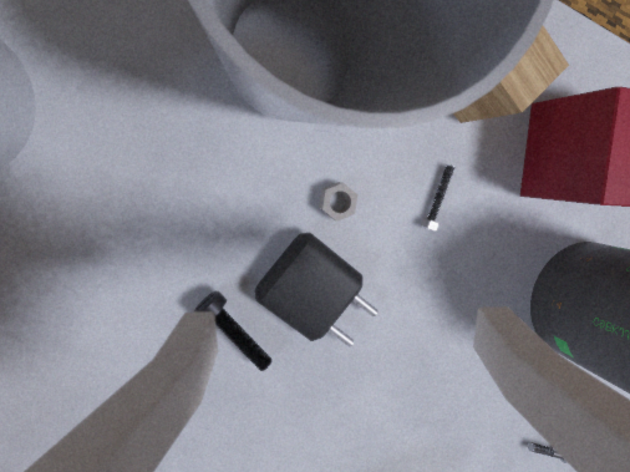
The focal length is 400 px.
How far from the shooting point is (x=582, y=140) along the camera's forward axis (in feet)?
0.599

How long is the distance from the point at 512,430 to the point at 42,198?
0.908ft

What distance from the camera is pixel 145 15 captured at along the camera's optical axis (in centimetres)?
16.5

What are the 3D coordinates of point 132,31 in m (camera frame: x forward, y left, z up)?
(0.165, 0.078, 0.087)

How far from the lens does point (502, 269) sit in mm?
226

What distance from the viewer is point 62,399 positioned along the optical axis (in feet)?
0.607

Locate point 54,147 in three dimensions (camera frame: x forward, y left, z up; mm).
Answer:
(166, 111, 38)

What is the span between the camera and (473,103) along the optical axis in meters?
0.184

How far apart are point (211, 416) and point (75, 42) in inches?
7.10

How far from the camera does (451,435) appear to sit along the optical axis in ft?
0.778

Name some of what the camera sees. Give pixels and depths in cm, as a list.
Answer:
- cup (367, 8): 15.8 cm
- plug (311, 289): 18.6 cm
- cube (615, 148): 17.0 cm
- bolt (234, 330): 18.6 cm
- nut (347, 206): 19.4 cm

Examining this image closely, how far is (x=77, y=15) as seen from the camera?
6.27 inches

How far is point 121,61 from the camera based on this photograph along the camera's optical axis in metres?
0.166
